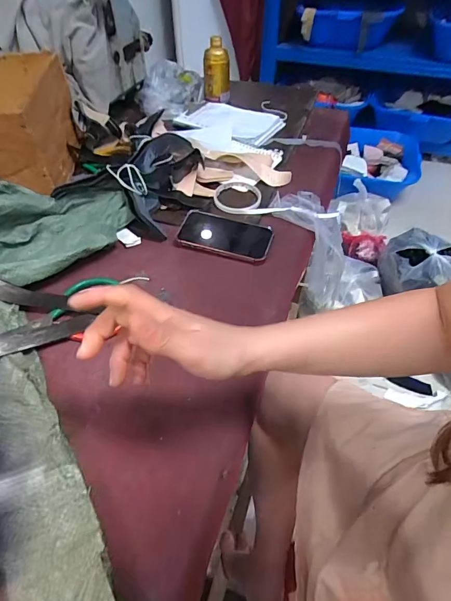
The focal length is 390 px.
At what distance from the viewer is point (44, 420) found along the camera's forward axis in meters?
0.415

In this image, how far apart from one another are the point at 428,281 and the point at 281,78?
4.883ft

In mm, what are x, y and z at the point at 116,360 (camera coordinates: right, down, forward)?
(-93, 51, 330)

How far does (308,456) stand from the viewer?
1.762 ft

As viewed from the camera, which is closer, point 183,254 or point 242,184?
point 183,254

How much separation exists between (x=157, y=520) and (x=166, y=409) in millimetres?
111

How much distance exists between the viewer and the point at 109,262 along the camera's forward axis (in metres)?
0.611

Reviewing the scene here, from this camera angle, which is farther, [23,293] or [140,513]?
[23,293]

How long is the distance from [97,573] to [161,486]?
0.293 ft

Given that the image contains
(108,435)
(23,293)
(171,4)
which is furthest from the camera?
(171,4)

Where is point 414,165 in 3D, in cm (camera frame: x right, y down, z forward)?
(93.4, -66.9, 191.3)

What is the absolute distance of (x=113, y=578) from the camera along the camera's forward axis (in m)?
0.334

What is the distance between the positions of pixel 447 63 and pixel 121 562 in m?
2.088

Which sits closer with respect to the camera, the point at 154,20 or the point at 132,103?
the point at 132,103

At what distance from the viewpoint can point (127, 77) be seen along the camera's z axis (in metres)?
0.884

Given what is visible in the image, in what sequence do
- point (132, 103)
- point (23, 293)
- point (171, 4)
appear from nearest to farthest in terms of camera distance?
point (23, 293) → point (132, 103) → point (171, 4)

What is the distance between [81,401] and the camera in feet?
1.464

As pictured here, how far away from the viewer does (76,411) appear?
1.442 feet

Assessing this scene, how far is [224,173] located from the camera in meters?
0.743

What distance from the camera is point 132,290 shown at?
0.294 meters

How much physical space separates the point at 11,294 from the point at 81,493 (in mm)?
291

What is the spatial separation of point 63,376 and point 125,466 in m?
0.138

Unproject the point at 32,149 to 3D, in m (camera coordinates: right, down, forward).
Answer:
(-0.298, -0.233, 0.599)
